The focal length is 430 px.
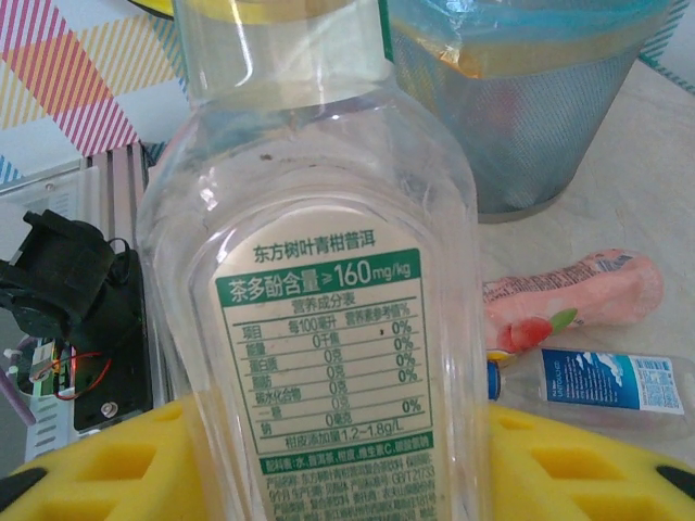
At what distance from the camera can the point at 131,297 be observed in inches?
17.86

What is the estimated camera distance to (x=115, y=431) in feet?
0.243

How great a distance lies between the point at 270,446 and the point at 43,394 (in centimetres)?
45.2

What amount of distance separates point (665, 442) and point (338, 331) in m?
0.385

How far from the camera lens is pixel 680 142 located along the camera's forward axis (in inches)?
19.82

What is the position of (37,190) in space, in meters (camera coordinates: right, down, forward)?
(-0.426, -0.100, 0.591)

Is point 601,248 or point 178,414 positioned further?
point 601,248

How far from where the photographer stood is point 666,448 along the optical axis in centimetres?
32.5

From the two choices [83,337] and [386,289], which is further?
[83,337]

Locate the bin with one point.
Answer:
(532,130)

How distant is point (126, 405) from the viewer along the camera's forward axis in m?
0.390

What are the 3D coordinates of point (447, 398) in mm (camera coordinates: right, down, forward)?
(18, 23, 73)

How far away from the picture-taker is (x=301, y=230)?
0.207 feet

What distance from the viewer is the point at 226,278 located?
0.208 feet

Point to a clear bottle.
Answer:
(315,271)

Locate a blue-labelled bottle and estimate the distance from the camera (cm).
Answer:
[592, 393], 30.4 cm

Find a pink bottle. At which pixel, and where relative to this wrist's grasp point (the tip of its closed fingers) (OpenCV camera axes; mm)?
(576,295), offset (186, -8, 247)

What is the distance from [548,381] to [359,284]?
0.989 ft

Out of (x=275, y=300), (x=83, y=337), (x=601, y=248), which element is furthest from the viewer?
(x=601, y=248)

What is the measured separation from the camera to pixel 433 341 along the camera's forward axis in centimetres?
6.9

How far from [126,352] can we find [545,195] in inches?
17.99
